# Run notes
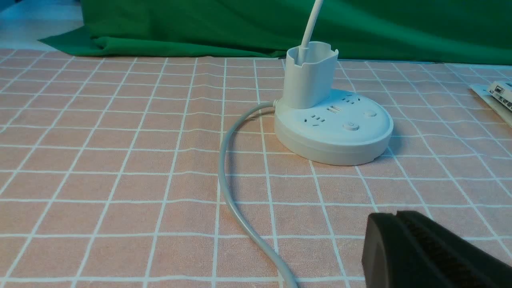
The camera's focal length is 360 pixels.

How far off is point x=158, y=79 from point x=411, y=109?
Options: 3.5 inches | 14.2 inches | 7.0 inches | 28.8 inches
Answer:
14.2 inches
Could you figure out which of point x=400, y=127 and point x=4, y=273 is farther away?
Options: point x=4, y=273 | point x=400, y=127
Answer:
point x=400, y=127
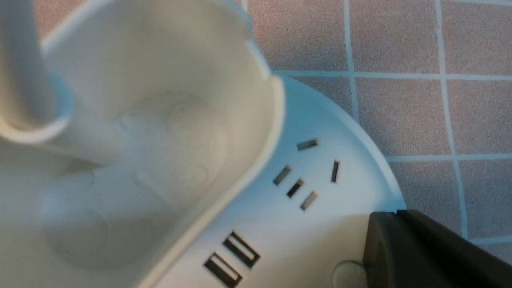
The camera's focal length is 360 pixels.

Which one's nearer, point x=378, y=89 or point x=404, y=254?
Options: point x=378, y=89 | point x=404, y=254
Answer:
point x=404, y=254
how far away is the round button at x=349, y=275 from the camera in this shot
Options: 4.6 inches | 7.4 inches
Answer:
4.6 inches
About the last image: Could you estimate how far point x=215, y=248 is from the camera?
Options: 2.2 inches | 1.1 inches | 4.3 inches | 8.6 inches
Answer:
4.3 inches
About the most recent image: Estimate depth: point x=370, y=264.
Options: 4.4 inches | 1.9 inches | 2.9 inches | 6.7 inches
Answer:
4.4 inches
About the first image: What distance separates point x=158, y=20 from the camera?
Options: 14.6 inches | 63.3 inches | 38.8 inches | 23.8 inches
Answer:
23.8 inches
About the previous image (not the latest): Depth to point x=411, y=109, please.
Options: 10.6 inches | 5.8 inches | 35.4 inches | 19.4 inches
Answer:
19.4 inches
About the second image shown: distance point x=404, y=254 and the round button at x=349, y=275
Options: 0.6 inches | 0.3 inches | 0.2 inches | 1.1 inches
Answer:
1.1 inches
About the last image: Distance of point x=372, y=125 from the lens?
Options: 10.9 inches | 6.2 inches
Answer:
6.2 inches
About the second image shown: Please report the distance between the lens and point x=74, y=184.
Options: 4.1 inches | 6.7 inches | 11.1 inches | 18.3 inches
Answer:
4.1 inches
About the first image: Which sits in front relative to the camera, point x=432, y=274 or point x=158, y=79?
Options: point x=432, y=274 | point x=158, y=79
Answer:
point x=432, y=274
